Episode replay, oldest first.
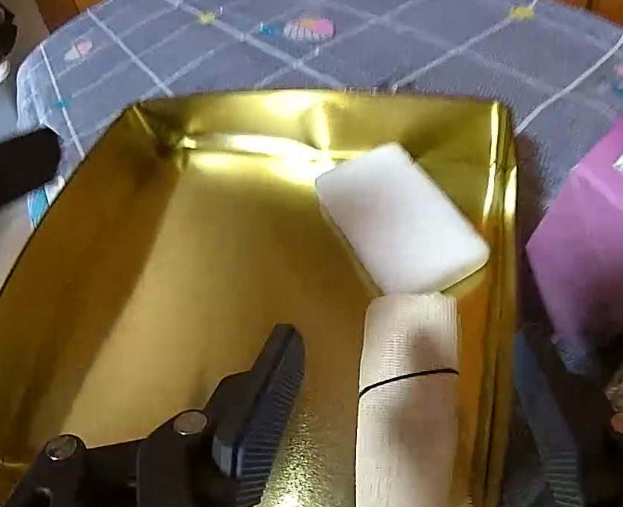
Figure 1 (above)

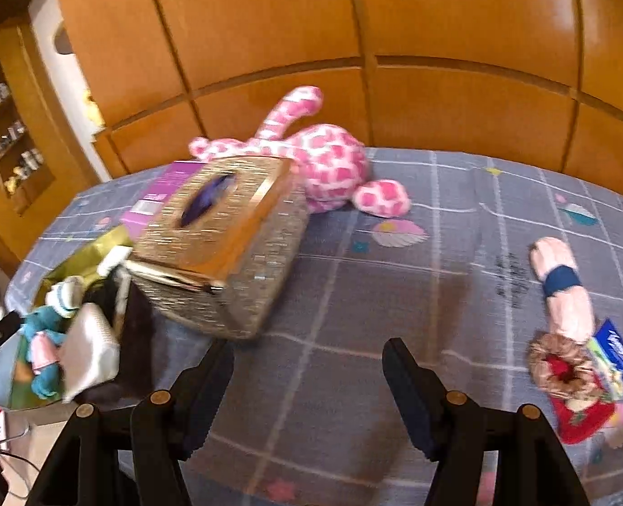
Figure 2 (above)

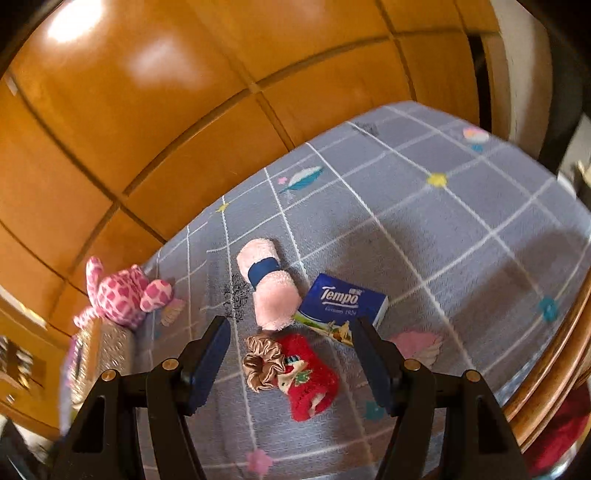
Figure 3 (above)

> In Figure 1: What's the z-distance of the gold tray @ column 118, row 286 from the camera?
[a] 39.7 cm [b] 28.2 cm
[b] 28.2 cm
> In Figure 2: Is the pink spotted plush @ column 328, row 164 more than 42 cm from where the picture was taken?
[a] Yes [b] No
[b] No
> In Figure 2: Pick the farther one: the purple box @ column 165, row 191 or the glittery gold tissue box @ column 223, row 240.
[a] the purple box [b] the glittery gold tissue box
[a] the purple box
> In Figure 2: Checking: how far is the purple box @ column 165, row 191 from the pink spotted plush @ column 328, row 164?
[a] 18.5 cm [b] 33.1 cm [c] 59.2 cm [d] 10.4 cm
[a] 18.5 cm
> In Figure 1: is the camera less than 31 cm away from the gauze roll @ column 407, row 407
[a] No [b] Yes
[b] Yes
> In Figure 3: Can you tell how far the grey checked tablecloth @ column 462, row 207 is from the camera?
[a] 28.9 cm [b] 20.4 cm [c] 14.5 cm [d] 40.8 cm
[b] 20.4 cm
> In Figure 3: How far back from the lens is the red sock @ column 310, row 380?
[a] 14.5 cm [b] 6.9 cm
[a] 14.5 cm
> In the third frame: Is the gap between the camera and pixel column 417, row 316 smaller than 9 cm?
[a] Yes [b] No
[b] No
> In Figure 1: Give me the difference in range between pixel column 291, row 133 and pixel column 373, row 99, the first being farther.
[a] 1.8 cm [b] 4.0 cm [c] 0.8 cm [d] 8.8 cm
[b] 4.0 cm
